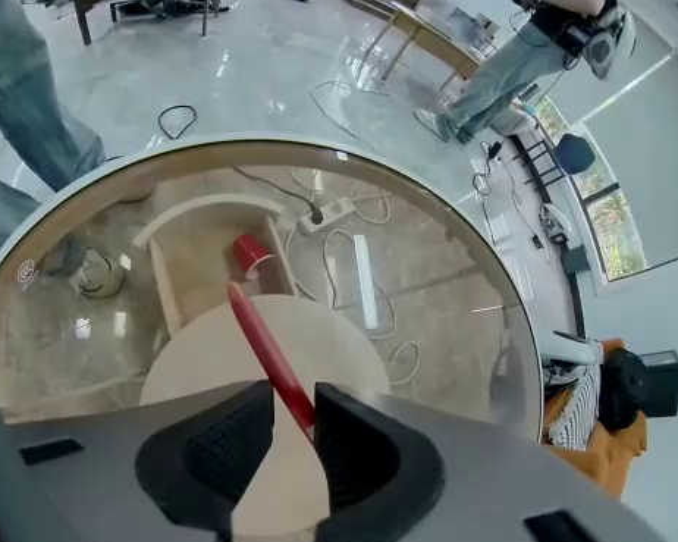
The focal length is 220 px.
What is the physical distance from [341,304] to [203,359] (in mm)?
415

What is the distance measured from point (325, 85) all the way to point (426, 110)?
30.76 inches

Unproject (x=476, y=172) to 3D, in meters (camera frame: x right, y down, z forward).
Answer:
(0.927, -0.640, 1.355)

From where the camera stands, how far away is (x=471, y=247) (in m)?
0.238

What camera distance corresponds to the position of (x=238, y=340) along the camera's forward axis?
12.51 inches

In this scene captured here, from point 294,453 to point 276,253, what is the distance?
0.372 m

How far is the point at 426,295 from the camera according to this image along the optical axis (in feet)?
2.646

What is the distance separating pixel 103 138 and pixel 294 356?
915 millimetres

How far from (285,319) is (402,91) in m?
1.698

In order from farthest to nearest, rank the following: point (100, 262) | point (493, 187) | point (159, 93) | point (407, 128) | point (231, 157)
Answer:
point (493, 187) > point (407, 128) > point (159, 93) > point (100, 262) > point (231, 157)

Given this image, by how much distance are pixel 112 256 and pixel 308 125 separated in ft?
2.693

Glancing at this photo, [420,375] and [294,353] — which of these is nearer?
[294,353]

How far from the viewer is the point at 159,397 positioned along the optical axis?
238mm

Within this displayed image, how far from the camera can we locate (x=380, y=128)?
1.003m

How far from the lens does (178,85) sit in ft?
1.963

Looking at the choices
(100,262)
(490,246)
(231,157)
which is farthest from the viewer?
(100,262)

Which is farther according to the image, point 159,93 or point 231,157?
point 159,93

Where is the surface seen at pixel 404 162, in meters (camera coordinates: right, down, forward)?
(0.314, -0.498, 0.990)

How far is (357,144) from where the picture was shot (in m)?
0.881

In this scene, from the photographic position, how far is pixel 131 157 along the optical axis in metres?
0.096

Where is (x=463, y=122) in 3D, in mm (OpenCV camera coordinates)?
(815, -919, 1222)

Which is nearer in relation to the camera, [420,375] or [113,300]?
[113,300]

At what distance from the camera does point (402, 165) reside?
38.39 inches
